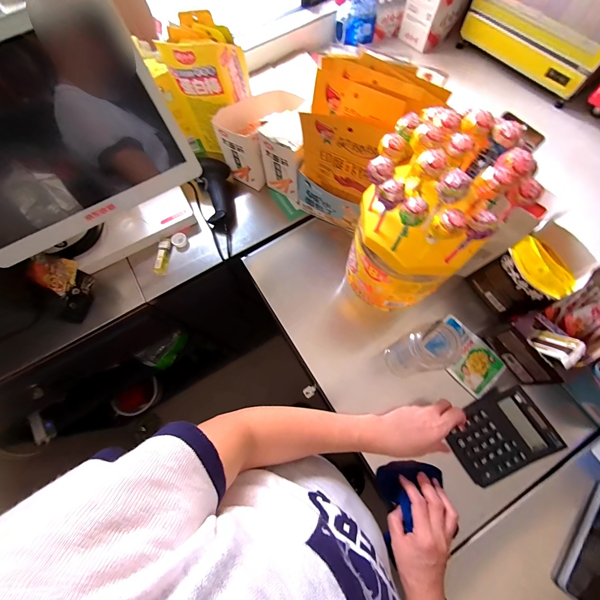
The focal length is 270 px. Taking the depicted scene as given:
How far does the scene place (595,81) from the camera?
153.9 cm

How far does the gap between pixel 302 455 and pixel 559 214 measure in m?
2.61

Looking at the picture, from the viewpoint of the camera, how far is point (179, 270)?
26.44 inches

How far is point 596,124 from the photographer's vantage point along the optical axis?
1630 millimetres

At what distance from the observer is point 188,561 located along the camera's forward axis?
15.6cm

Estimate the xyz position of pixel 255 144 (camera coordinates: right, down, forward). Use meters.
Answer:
(-0.084, -0.289, 0.507)

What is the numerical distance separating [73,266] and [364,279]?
53.5 cm

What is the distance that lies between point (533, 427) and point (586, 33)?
2.24m

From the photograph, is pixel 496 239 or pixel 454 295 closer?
pixel 496 239

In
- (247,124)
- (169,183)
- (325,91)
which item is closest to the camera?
(325,91)

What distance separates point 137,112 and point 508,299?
957mm

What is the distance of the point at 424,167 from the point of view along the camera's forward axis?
23.2 cm

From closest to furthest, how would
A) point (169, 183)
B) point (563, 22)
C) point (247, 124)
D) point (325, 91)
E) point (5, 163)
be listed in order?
point (325, 91) < point (169, 183) < point (247, 124) < point (5, 163) < point (563, 22)

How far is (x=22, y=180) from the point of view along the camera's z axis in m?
1.04

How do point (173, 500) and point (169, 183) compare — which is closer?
point (173, 500)

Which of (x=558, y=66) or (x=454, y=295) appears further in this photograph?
(x=558, y=66)

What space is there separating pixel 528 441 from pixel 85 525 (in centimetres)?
54.3

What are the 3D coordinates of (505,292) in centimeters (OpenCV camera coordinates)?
(35.5, -1.3, 47.1)

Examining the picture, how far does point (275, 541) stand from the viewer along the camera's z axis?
0.619ft

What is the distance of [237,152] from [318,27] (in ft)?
6.42

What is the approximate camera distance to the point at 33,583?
0.11 m

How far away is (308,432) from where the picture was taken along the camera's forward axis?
34.9 cm

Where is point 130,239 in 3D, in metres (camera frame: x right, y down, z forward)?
(-0.339, -0.121, 0.546)
